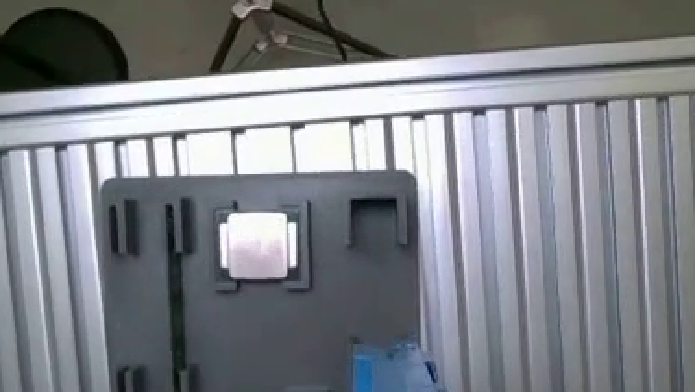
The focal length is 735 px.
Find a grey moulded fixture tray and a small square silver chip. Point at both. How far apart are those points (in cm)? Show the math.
Grey moulded fixture tray: at (259, 368), depth ≈ 47.6 cm
Small square silver chip: at (263, 244), depth ≈ 45.9 cm
Difference across the image ≈ 7.9 cm
Depth difference = 47.6 − 45.9 = 1.7 cm
Total distance = √(difference across the image² + depth difference²) = √(7.9² + 1.7²) = 8.1 cm
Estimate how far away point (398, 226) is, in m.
0.459
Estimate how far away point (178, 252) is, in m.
0.453
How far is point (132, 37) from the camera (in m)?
1.247
